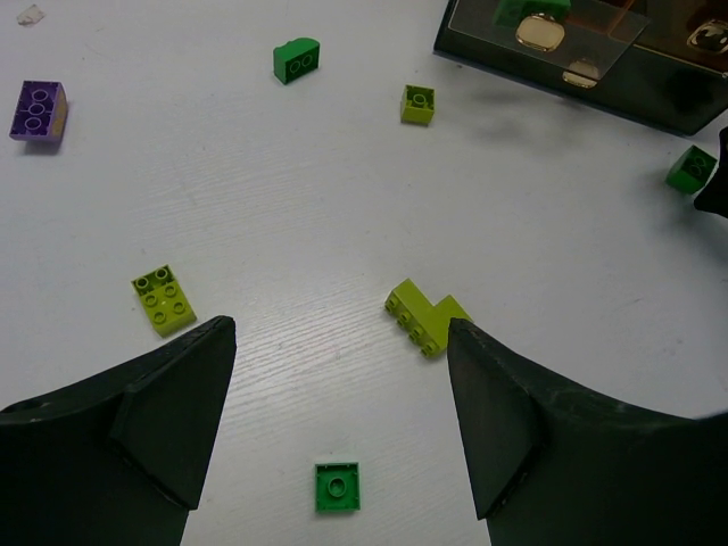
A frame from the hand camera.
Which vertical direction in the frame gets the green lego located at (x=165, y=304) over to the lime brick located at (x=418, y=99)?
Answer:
Up
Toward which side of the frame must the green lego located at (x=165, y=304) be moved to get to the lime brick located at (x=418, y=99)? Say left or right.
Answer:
Right
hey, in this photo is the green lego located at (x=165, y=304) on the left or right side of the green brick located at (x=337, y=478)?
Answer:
Left
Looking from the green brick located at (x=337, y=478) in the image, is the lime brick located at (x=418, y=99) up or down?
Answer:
Up
